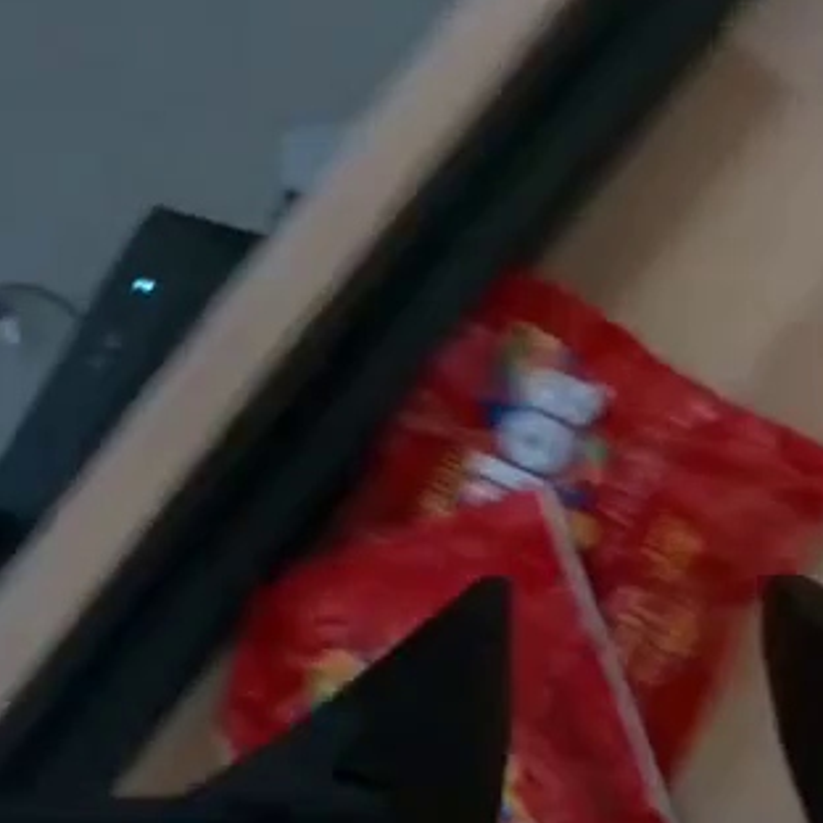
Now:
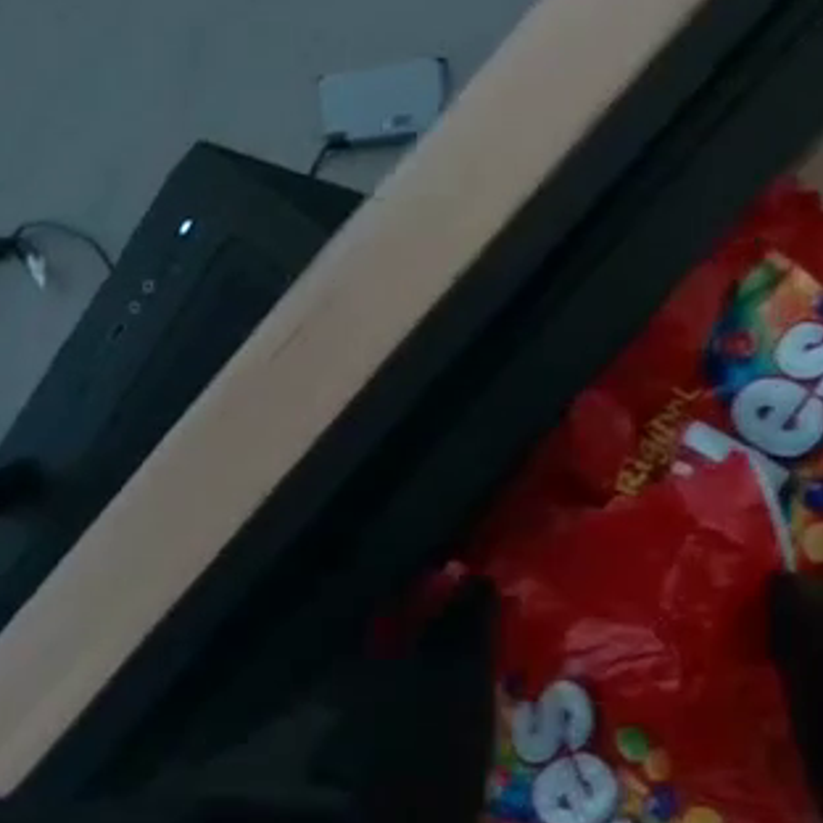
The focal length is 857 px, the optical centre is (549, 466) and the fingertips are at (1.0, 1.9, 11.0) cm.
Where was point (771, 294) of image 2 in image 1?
[527, 353]
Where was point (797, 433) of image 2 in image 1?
[554, 455]
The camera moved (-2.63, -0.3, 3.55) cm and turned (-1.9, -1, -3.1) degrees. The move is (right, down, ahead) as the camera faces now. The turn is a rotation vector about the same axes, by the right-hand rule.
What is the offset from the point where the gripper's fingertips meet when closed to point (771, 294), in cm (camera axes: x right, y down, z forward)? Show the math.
Same point in image 1: (527, 353)
Lens distortion: small
Without the rotation = (527, 353) rotated by (1.9, 1, 3.1) degrees = (549, 323)
Parallax in x = 549 - 771 = -222 px
Pixels from centre = 549 - 549 = 0 px
Depth = (focal length * move right - pixels from centre * move ahead) / parallax = (857 * (-2.63) - 0 * 3.55) / (-222) = (-2253.91 - 0) / (-222) = -2253.91 / (-222) = 10.2 cm
Right of the camera = (x - centre x) * depth / focal length = (771 - 549) * 10.2 / 857 = 2.6 cm
Down from the camera = (y - centre y) * depth / focal length = (294 - 466) * 10.2 / 857 = -2.0 cm
From the fingertips = (right, down, depth) - fingertips = (2.6, -2.0, 10.2) - (1.0, 1.9, 11.0) = (1.6, -3.9, -0.8) cm
Between the fingers? no
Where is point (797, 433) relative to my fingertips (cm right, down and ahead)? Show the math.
Same point in image 1: (554, 455)
Lens distortion: small
Without the rotation = (554, 455) rotated by (1.9, 1, 3.1) degrees = (570, 427)
Parallax in x = 570 - 797 = -227 px
Pixels from centre = 570 - 549 = 21 px
Depth = (focal length * move right - pixels from centre * move ahead) / parallax = (857 * (-2.63) - 21 * 3.55) / (-227) = (-2253.91 - 74.55) / (-227) = -2328.46 / (-227) = 10.3 cm
Right of the camera = (x - centre x) * depth / focal length = (797 - 549) * 10.3 / 857 = 3.0 cm
Down from the camera = (y - centre y) * depth / focal length = (433 - 466) * 10.3 / 857 = -0.4 cm
From the fingertips = (right, down, depth) - fingertips = (3.0, -0.4, 10.3) - (1.0, 1.9, 11.0) = (2.0, -2.3, -0.7) cm
Between the fingers? no
